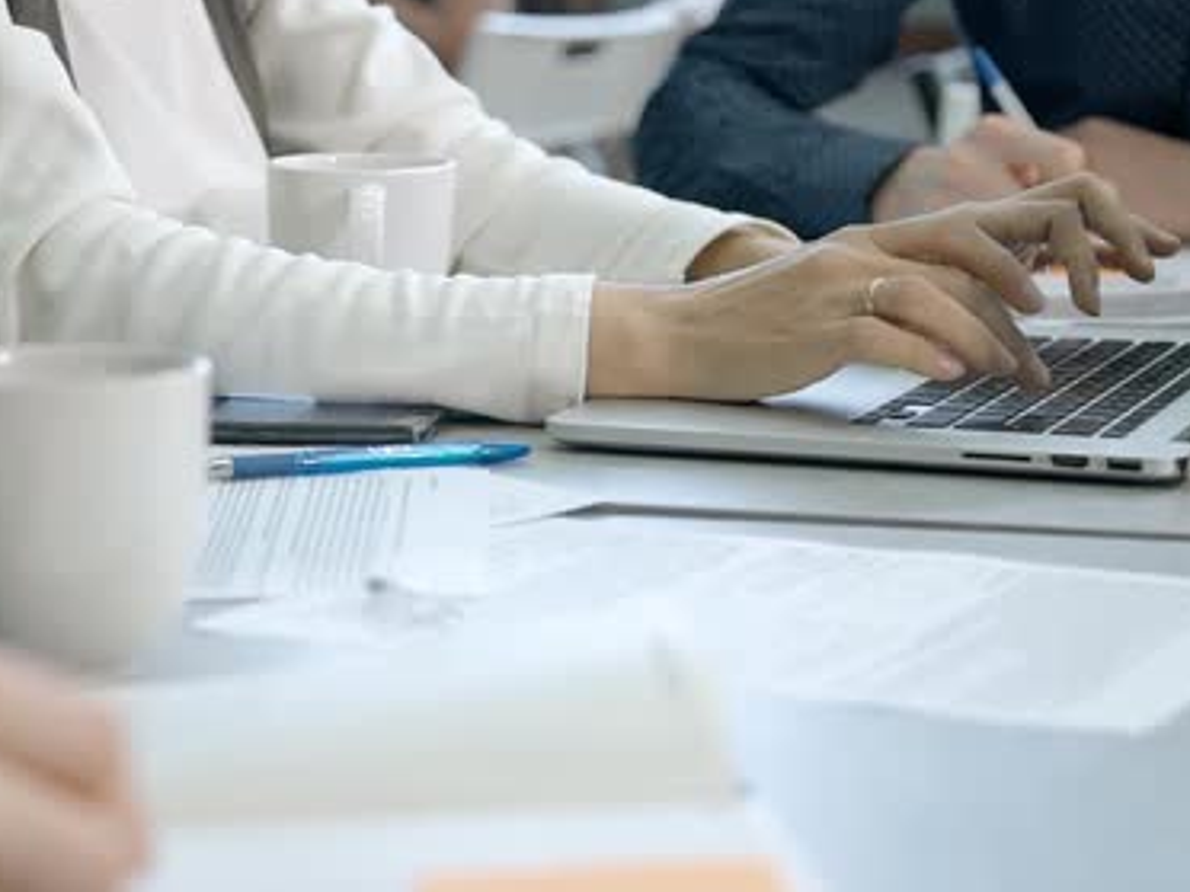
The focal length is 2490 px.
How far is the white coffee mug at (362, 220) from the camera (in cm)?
137.0
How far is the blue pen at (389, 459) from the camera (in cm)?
112.9
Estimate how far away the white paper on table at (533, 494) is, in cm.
107.7
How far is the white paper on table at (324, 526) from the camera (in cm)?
100.4
